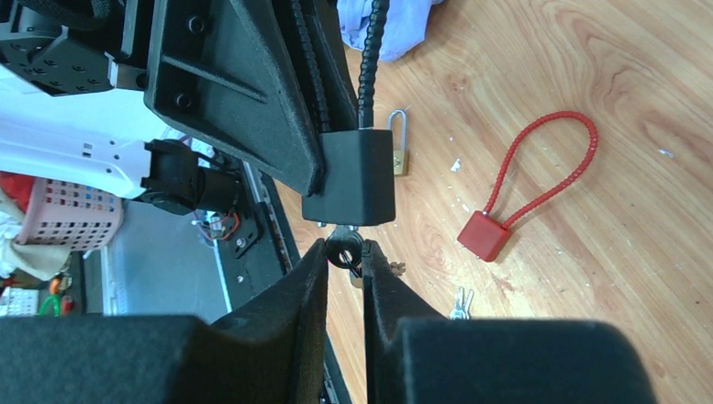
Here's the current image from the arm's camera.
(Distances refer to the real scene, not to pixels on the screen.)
dist the point at column 332, row 198 to the point at column 58, row 121? Answer in a sentence. Answer: The Euclidean distance from the point at column 332, row 198 to the point at column 58, row 121 measures 0.45 meters.
Which of the point at column 573, row 69 and the point at column 93, row 306 is at the greater distance from the camera? Answer in a sentence. Answer: Of the point at column 573, row 69 and the point at column 93, row 306, the more distant from the viewpoint is the point at column 93, row 306.
How long would a straight line from the point at column 416, row 287 to the point at column 93, row 306 be? Answer in a sentence. Answer: The point at column 93, row 306 lies at a distance from the point at column 416, row 287 of about 1.00 meters.
Checking: how far is the point at column 583, row 187 from my camera right now? Answer in a sentence. Answer: The point at column 583, row 187 has a depth from the camera of 0.30 meters.
What distance separates the point at column 573, row 69 from the point at column 583, row 187? Answer in a sentence. Answer: The Euclidean distance from the point at column 573, row 69 to the point at column 583, row 187 measures 0.10 meters.
Range to the point at column 416, row 287? Answer in a sentence. Answer: The point at column 416, row 287 sits 0.38 meters from the camera.
